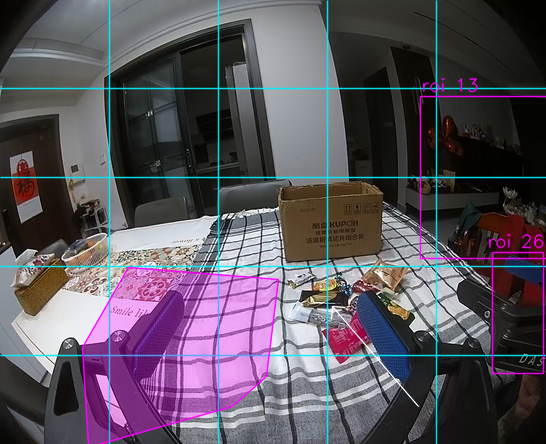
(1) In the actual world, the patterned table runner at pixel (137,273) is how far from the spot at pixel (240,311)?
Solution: 39.4 cm
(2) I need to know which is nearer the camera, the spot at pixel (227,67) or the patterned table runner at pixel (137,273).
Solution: the patterned table runner at pixel (137,273)
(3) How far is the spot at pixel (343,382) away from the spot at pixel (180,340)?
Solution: 27.0 cm
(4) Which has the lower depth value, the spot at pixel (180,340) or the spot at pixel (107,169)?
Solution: the spot at pixel (180,340)
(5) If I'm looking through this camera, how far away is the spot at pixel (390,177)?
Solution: 277.4 cm
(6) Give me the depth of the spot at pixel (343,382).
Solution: 20.9 cm
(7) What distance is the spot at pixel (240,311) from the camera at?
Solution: 36.9 cm
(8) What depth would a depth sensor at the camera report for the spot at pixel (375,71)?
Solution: 227.4 cm
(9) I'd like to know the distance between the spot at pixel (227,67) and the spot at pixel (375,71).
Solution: 242.0 cm
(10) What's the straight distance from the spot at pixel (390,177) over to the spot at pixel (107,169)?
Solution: 371.4 cm
